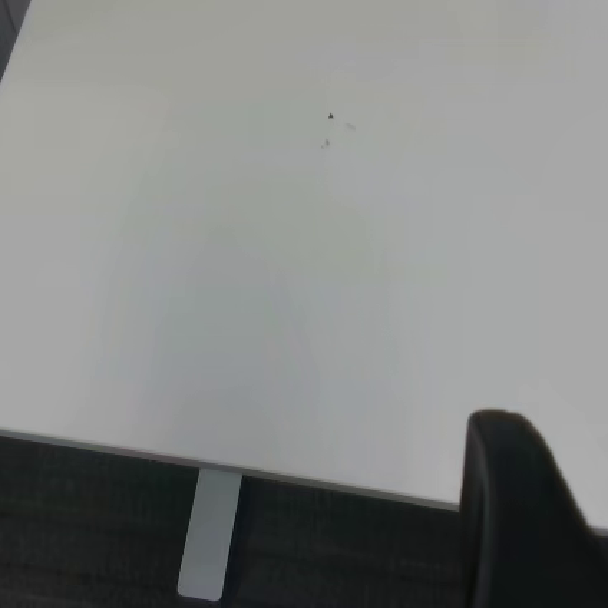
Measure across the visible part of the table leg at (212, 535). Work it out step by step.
Actual span: about 6.6 cm
Edge pixels: (188, 531), (230, 538)
Span in the image = sqrt((230 - 188)^2 + (538 - 531)^2) = 43 px
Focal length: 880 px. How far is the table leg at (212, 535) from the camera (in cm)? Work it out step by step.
Depth = focal length * actual span / span in the image = 880 * 6.6 / 43 = 135.1 cm
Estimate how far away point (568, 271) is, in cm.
52.3
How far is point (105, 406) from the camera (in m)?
0.491
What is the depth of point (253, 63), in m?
0.593
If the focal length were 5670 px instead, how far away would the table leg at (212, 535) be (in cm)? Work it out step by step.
Depth = focal length * actual span / span in the image = 5670 * 6.6 / 43 = 870.3 cm
